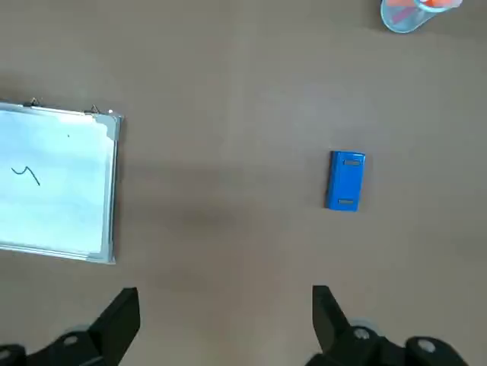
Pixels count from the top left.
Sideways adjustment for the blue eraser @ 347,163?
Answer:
right 7.6in
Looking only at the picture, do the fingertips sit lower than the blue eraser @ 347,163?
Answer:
yes
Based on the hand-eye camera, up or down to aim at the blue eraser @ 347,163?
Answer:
up
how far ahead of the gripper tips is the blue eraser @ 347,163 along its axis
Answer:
15.0in
